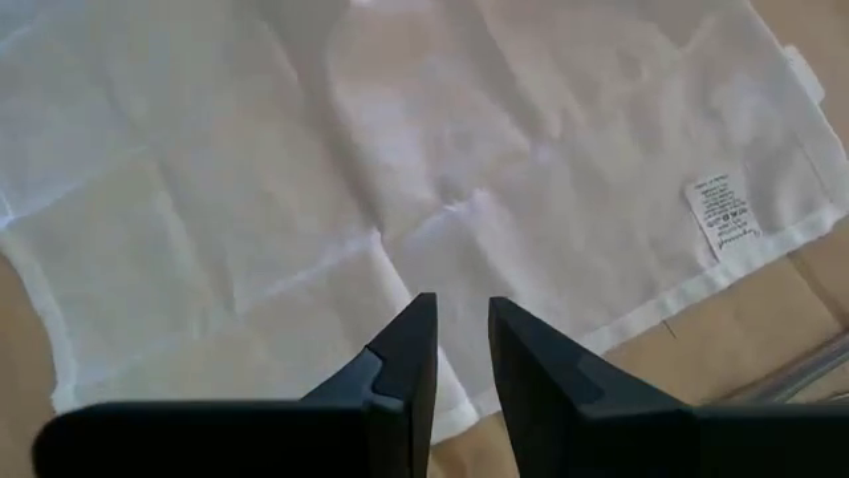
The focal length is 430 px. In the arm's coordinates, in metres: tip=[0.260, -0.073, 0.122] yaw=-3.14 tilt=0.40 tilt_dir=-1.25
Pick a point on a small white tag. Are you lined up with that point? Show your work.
Small white tag: pixel (718, 199)
Going straight down, the gripper lands at: (476, 279)
Gap right in the picture ≈ 0.131 m
Gap up in the picture ≈ 0.045 m
Picture right, in the arm's axes = (cos(yaw), sin(yaw)) = (cos(-3.14), sin(-3.14)) = (-1.000, -0.002)
Picture up, in the arm's axes = (-sin(yaw), cos(yaw)) = (0.002, -1.000)
Move = gap right × picture right + gap up × picture up = 0.131 × (-1.000, -0.002) + 0.045 × (0.002, -1.000) = (-0.131, -0.045) m
Target = tip + move = (0.260, -0.073) + (-0.131, -0.045) = (0.129, -0.118) m
Length of the move = √((-0.131)² + (-0.045)²) = 0.139 m
Lined up (within 0.02 m)? 0.139 ≥ 0.02, so no
